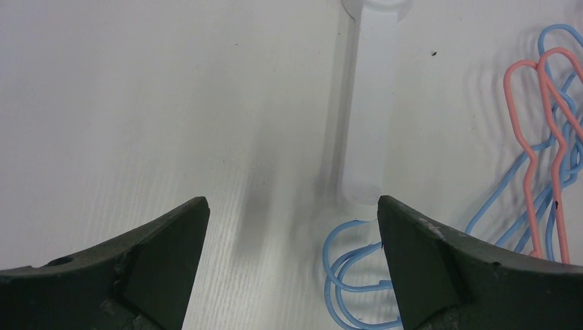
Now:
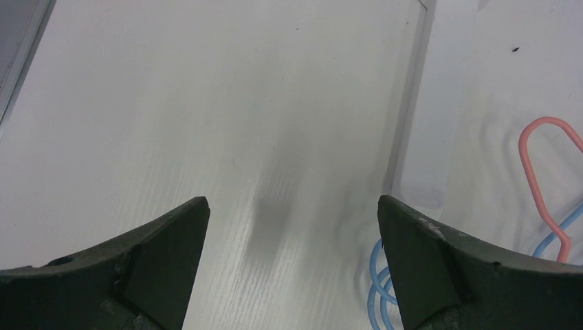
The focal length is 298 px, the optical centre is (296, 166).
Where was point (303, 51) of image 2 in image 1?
[247, 67]
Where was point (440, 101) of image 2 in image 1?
[371, 106]
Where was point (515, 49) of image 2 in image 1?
[434, 54]
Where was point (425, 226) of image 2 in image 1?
on the gripper
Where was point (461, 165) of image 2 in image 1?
[396, 160]
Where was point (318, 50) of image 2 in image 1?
[261, 65]
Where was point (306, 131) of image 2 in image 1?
[255, 142]
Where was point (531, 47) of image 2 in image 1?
[446, 52]
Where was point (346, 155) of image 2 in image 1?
[294, 160]
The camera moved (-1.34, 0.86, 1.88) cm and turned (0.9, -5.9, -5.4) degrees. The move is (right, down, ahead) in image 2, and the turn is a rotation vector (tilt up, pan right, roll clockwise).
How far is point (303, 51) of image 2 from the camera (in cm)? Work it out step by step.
Same point in image 1: (247, 67)
Lens distortion: small
Corrected for the turn = (247, 67) rotated by (-0.9, 5.9, 5.4) degrees = (287, 70)
Parallax in y = 70 − 51 = 19 px
Pixels from centre = 70 − 166 = -96 px
Depth = (focal length × move down − pixels from centre × move ahead) / parallax = (298 × 0.86 − (-96) × 1.88) / 19 = (256.28 − (-180.48)) / 19 = 436.76 / 19 = 23.0 cm
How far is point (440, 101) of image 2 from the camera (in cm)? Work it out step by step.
Same point in image 1: (371, 106)
Lens distortion: small
Corrected for the turn = (371, 106) rotated by (-0.9, 5.9, 5.4) degrees = (410, 118)
Parallax in x = 410 − 440 = -30 px
Pixels from centre = 410 − 296 = 114 px
Depth = (focal length × move right − pixels from centre × move ahead) / parallax = (298 × (-1.34) − 114 × 1.88) / (-30) = (-399.32 − 214.32) / (-30) = -613.64 / (-30) = 20.5 cm
